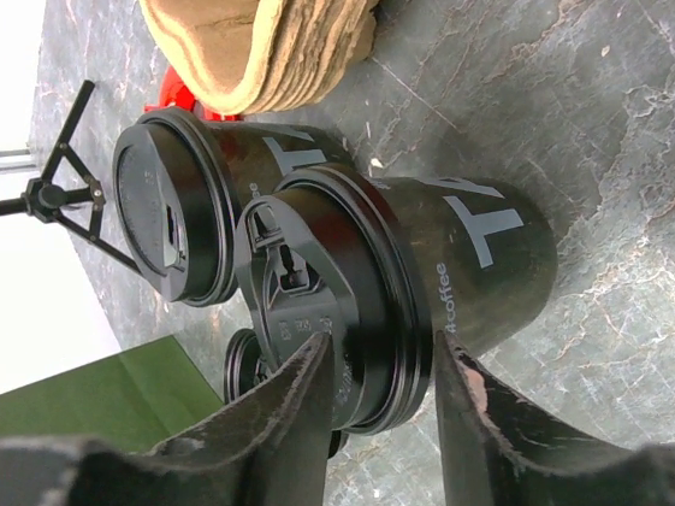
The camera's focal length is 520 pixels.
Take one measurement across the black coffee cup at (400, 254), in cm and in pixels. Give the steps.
Real span ≈ 11.2 cm
Edge pixels: (265, 362), (492, 181)
Apparent span = sqrt((492 - 265)^2 + (362 - 181)^2) = 290 px
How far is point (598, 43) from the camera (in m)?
0.18
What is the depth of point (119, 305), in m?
0.61
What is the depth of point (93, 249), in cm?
61.5
